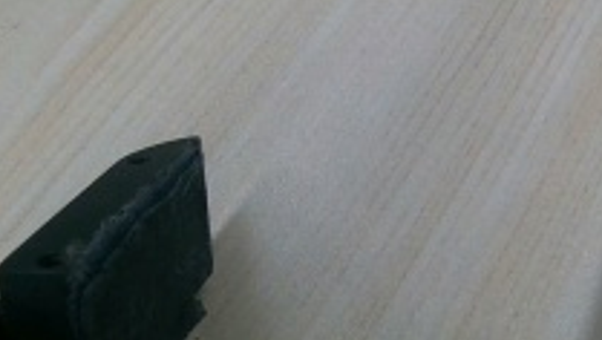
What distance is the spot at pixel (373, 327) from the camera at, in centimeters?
Depth: 10.2 cm.
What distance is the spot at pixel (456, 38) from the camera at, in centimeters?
Depth: 12.2 cm.
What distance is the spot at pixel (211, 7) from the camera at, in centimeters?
Depth: 13.3 cm.
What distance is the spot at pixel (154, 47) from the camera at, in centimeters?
Depth: 13.1 cm.
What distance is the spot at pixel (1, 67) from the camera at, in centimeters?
Depth: 13.4 cm.
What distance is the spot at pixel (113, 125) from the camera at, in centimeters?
Depth: 12.4 cm.
